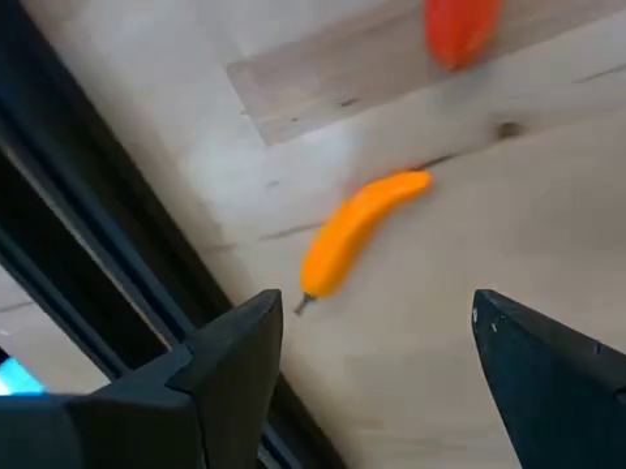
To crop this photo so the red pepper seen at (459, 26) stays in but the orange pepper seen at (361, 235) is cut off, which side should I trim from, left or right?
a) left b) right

a

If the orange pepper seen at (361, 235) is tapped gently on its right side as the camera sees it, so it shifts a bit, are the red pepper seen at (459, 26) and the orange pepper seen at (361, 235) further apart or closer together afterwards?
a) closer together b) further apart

b

